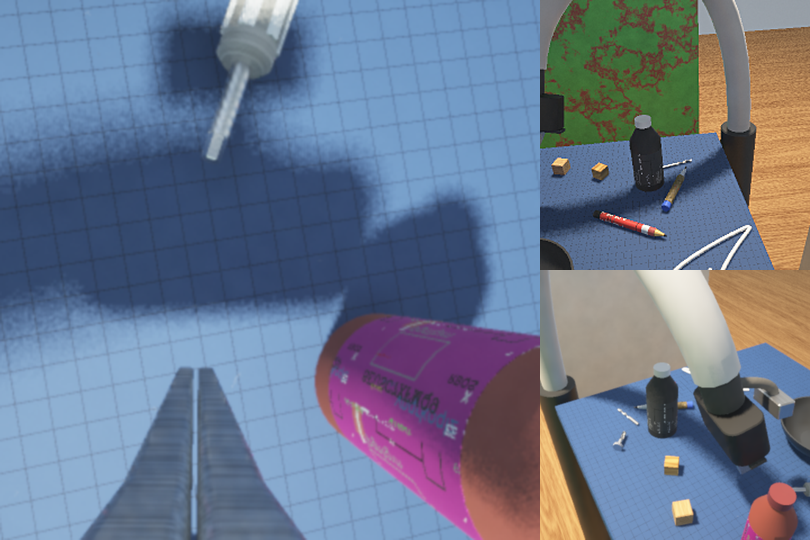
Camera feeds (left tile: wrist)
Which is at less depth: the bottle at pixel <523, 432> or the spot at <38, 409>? the bottle at pixel <523, 432>
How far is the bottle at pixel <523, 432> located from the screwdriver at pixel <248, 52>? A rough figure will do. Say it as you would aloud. one hundred forty-six millimetres
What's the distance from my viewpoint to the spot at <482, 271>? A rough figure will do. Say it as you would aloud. two hundred nineteen millimetres
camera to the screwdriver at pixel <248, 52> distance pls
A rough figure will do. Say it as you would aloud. one hundred sixty-nine millimetres
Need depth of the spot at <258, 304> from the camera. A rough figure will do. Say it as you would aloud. one hundred ninety millimetres
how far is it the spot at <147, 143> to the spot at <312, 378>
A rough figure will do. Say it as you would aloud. one hundred twenty millimetres
